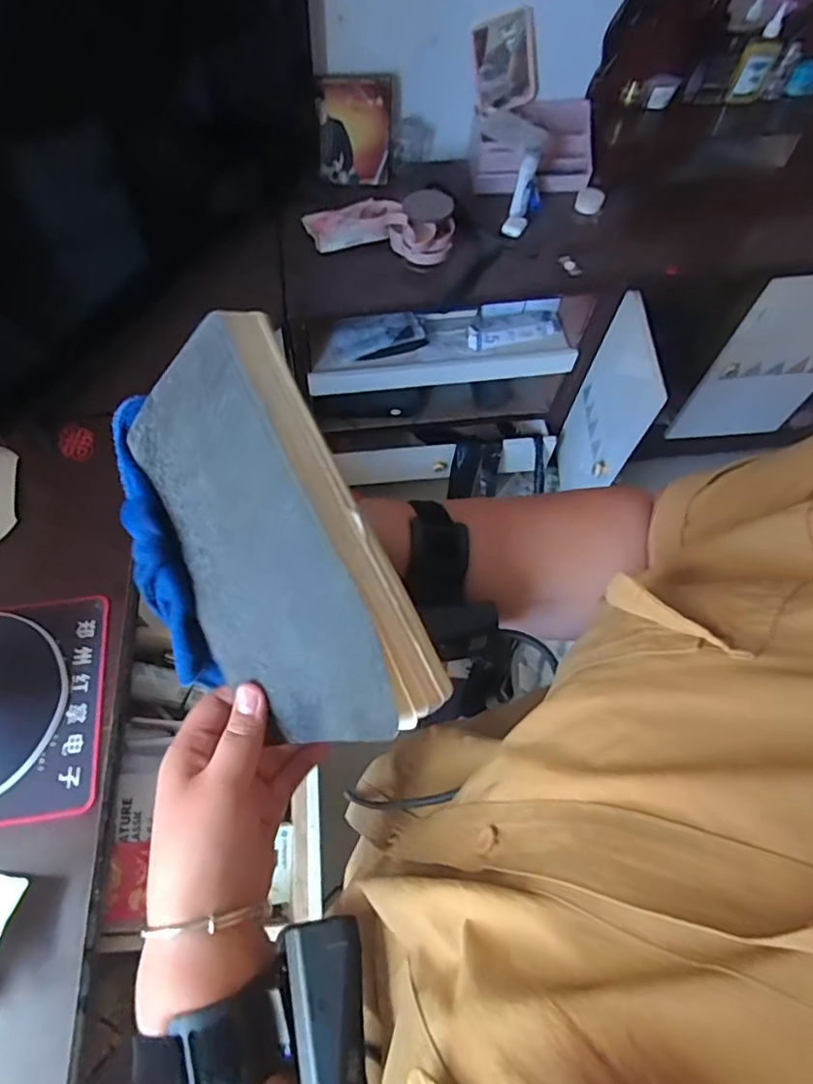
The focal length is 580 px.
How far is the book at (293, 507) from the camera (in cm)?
30.4
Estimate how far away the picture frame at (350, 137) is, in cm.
128.1
